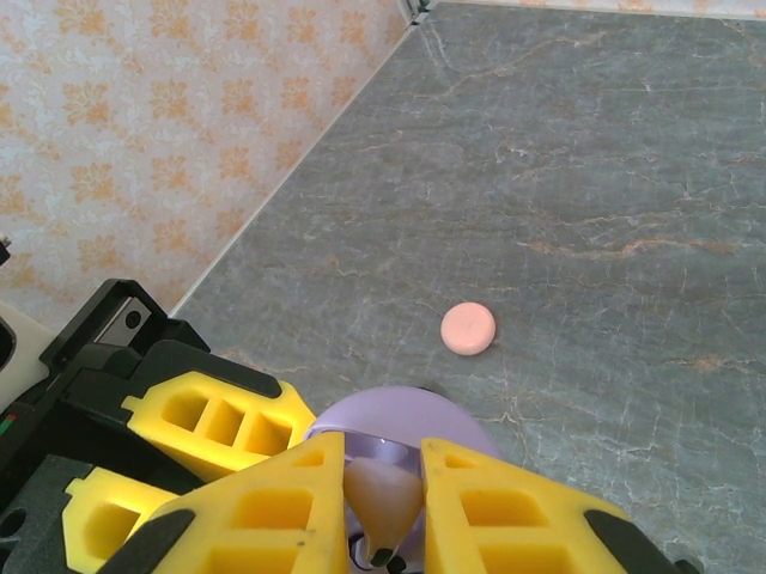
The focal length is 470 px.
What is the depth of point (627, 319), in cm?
37.8
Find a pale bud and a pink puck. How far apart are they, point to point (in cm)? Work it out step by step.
Pale bud: pixel (383, 508), depth: about 8.5 cm
Pink puck: pixel (467, 329), depth: about 41.6 cm
Difference in the image plane: about 7.1 cm
Depth difference = 41.6 - 8.5 = 33.1 cm
Total distance = sqrt(difference in the image plane^2 + depth difference^2) = sqrt(7.1^2 + 33.1^2) = 33.9 cm
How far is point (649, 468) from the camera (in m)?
0.33
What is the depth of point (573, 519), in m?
0.06
